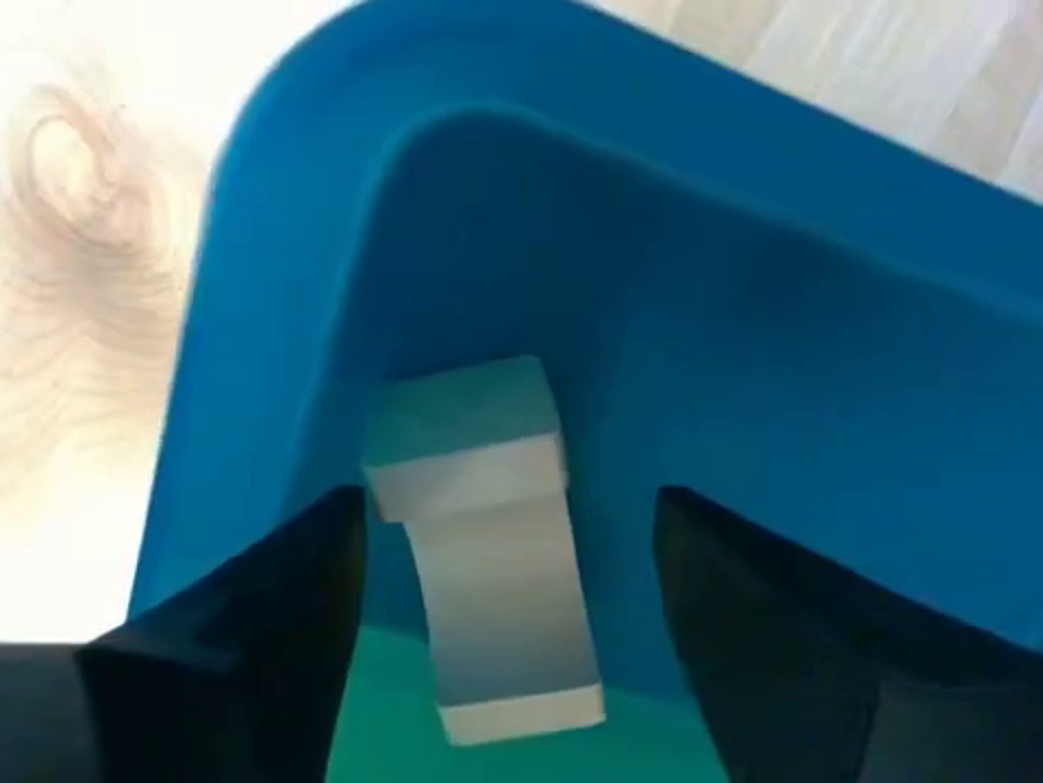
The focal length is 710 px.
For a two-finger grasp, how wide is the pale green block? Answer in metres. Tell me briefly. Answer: Around 0.03 metres, I'd say.
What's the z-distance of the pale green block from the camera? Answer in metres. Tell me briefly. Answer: Roughly 0.12 metres from the viewpoint.
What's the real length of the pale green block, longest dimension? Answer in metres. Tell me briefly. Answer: 0.07 metres or so.
